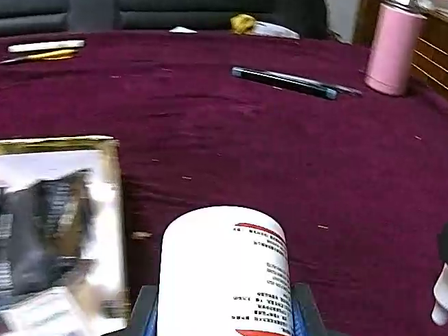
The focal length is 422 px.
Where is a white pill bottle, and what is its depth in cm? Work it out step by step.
Position in the image: (226, 298)
Edge pixels: (158, 327), (293, 327)
Size in the image = 293 - 158 = 135 px
Physical size ≈ 3.0 cm
Depth = focal length · physical size / size in the image = 422 · 3.0 / 135 = 9.4 cm
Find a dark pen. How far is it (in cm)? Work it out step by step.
Position in the image: (283, 82)
Edge pixels: (231, 70), (337, 94)
Size in the image = √((337 - 231)² + (94 - 70)²) = 109 px
Physical size ≈ 15.4 cm
Depth = focal length · physical size / size in the image = 422 · 15.4 / 109 = 59.6 cm
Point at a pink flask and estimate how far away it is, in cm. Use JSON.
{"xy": [393, 45], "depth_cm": 57.2}
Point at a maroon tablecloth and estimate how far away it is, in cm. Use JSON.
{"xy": [287, 155], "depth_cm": 41.4}
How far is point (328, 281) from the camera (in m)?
0.277
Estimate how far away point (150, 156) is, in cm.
38.7
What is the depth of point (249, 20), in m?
1.474
